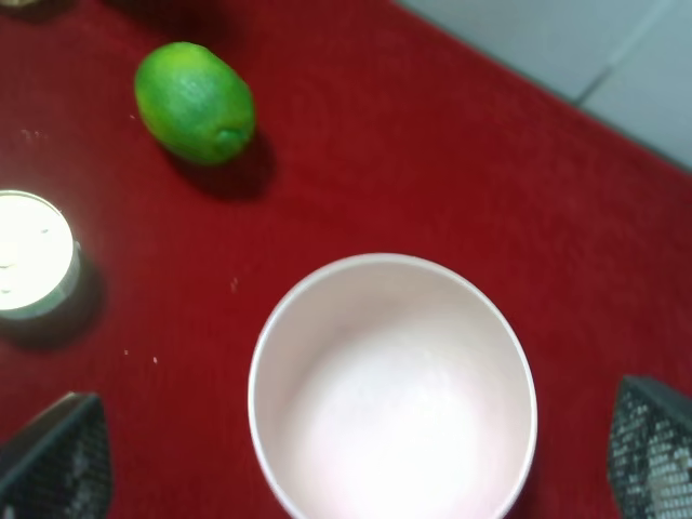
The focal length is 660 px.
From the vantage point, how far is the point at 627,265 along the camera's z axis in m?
0.47

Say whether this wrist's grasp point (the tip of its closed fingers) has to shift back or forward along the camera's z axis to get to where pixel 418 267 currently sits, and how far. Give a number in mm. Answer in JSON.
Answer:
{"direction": "forward", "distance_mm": 237}

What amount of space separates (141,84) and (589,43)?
31.0 cm

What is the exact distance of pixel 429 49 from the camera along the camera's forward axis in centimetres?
50.1

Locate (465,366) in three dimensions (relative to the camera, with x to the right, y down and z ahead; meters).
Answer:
(0.068, 0.061, 0.385)

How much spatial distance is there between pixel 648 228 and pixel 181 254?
331 mm

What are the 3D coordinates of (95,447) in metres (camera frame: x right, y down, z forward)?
(-0.042, 0.031, 0.111)

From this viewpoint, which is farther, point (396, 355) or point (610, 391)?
point (610, 391)

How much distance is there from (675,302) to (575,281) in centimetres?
7.5

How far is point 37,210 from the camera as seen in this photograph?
361mm

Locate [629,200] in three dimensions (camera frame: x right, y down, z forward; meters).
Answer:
(0.207, -0.045, 0.489)

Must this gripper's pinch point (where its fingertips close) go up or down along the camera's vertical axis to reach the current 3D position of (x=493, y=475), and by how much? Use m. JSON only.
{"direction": "down", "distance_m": 0.080}

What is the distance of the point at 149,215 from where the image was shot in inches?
16.18

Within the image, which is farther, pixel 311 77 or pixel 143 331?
pixel 311 77

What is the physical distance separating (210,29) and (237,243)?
163 mm

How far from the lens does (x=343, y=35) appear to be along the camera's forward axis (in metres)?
0.49

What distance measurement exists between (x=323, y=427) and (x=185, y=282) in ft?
0.40

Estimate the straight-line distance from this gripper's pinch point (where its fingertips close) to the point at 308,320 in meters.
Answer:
0.24

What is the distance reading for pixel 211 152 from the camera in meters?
0.39

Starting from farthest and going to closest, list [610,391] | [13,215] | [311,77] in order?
[311,77], [610,391], [13,215]

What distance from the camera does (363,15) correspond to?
0.50m

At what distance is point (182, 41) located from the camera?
460 mm

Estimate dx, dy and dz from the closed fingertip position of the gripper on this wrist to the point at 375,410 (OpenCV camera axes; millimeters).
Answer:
(14, 58, 270)

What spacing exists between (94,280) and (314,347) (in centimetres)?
13.5

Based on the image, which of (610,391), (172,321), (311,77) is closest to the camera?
(172,321)

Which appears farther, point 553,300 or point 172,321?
point 553,300

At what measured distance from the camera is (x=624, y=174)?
1.627 ft
